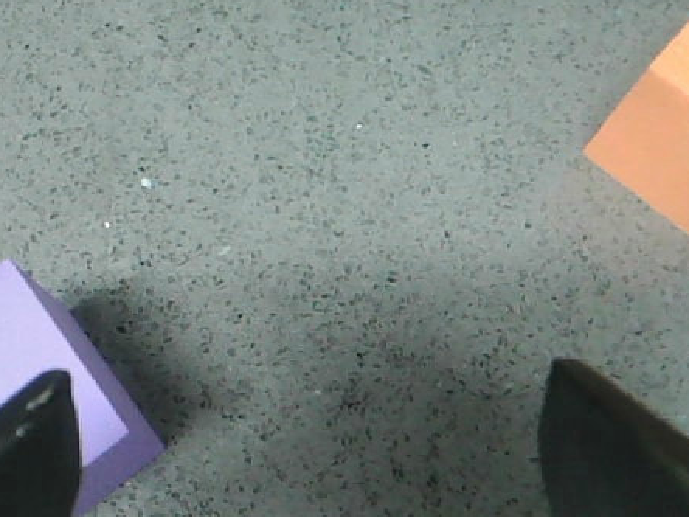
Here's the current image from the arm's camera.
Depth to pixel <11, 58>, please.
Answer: about 293 millimetres
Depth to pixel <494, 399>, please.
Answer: about 268 millimetres
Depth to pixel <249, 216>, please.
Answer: about 281 millimetres
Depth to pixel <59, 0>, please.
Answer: about 303 millimetres
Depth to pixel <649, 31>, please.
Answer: about 317 millimetres
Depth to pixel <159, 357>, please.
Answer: about 263 millimetres
